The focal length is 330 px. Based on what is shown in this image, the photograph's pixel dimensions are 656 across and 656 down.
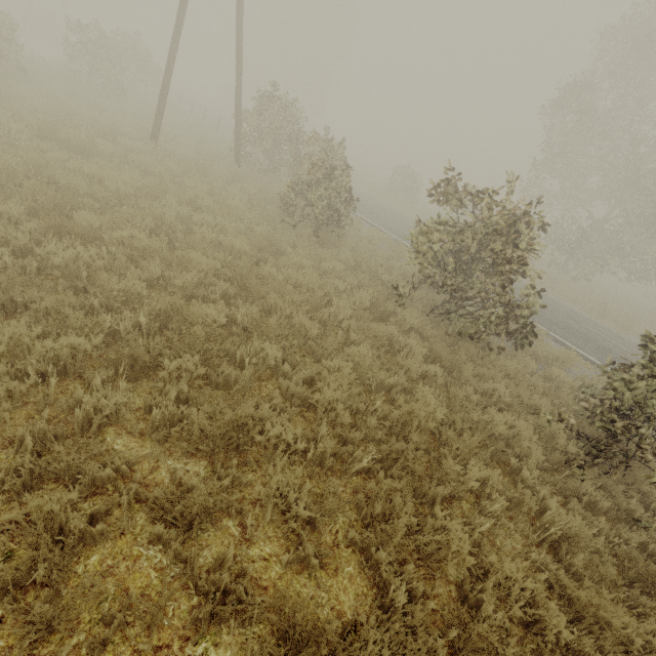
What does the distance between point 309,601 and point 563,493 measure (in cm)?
429

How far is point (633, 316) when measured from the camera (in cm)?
2066

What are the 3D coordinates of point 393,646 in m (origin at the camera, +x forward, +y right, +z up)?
(2.47, 0.49, -2.40)

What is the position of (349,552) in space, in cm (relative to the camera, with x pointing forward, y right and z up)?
(321, 21, -220)

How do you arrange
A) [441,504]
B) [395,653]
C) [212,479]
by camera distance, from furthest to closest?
[441,504] > [212,479] > [395,653]

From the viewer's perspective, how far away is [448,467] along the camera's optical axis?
13.2ft

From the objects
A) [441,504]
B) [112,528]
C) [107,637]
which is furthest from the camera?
[441,504]

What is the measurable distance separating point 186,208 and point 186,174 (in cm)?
413

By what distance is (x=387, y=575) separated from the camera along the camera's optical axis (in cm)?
289

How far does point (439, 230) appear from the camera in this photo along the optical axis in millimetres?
6711

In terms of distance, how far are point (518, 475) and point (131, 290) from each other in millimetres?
6403

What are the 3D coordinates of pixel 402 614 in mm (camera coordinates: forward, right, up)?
(2529, 573, -2209)

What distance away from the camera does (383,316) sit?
302 inches

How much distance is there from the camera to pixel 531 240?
7340 millimetres

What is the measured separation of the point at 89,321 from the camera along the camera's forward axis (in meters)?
3.95

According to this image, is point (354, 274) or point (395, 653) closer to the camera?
point (395, 653)

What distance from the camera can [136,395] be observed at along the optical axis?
382 centimetres

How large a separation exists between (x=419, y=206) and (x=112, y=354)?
100 feet

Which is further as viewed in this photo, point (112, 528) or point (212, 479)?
point (212, 479)

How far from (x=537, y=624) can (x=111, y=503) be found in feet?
13.2

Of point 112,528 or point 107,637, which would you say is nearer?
point 107,637

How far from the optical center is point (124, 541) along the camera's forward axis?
2.66 metres

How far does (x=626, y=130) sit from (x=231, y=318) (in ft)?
95.3
